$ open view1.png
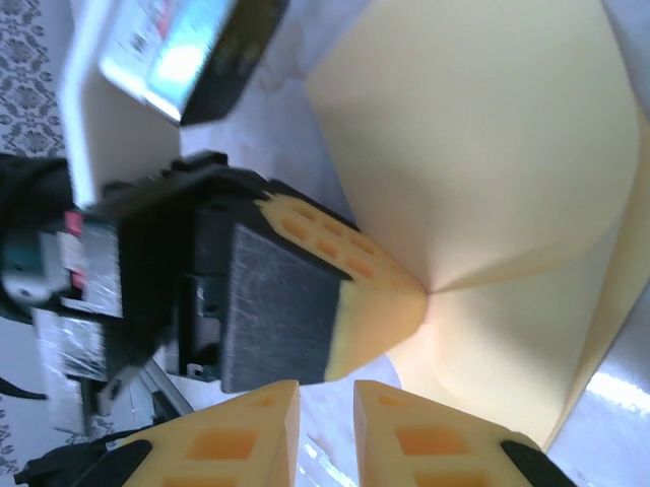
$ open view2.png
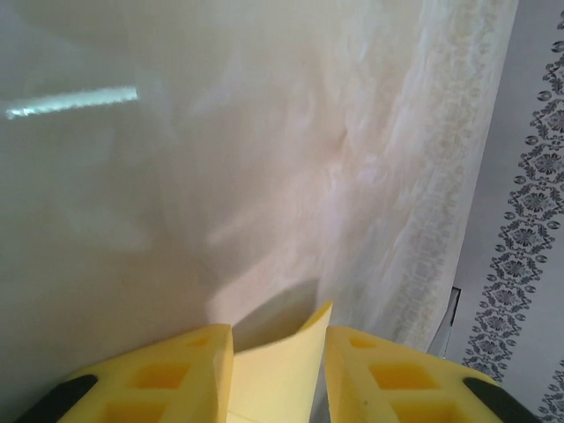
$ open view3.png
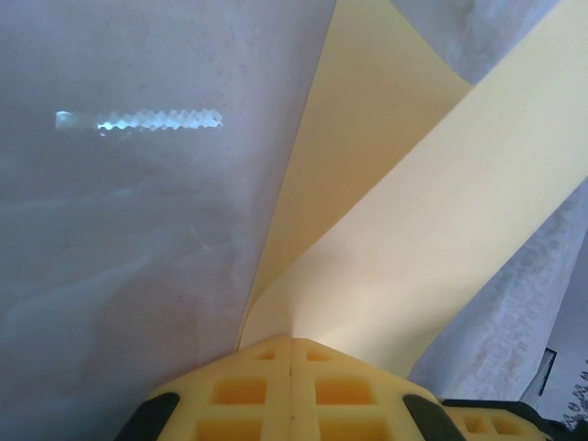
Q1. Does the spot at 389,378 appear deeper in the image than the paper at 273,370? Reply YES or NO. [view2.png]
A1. NO.

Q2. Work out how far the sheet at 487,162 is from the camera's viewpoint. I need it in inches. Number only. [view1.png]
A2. 4.4

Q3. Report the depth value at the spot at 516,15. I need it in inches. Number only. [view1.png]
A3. 3.9

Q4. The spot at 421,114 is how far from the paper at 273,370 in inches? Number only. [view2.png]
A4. 6.2

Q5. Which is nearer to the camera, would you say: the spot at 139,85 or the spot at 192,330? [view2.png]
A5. spot at 139,85

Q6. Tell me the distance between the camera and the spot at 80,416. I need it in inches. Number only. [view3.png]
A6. 2.4

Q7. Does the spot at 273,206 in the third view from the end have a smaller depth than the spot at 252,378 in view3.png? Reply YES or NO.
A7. NO.

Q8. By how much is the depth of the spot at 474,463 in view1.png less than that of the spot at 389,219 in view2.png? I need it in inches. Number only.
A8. 5.4

